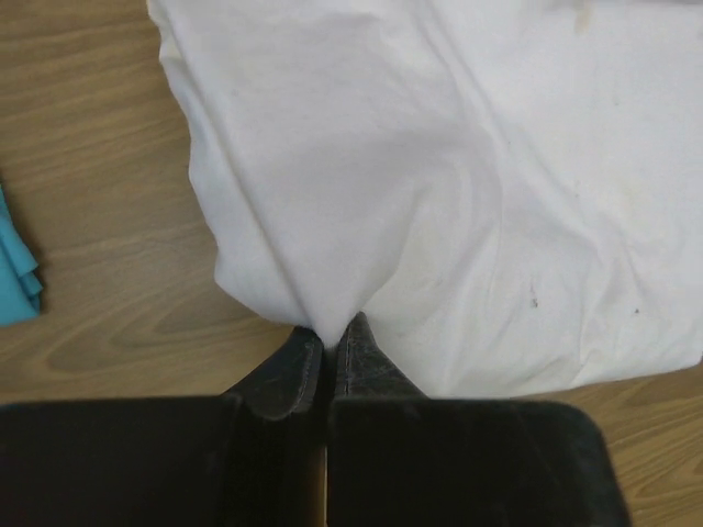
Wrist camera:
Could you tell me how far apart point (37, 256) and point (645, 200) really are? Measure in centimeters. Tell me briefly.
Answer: The segment joining point (37, 256) and point (645, 200) has a length of 32.5 centimetres.
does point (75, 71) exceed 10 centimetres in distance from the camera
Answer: Yes
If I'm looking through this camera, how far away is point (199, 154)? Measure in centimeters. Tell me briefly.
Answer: The estimated depth of point (199, 154) from the camera is 17.1 centimetres.
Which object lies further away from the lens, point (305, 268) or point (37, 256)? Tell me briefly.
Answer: Out of point (305, 268) and point (37, 256), the one further from the camera is point (37, 256).
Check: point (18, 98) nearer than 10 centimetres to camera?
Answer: No
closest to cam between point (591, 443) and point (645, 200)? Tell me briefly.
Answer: Out of point (591, 443) and point (645, 200), closest to the camera is point (591, 443).
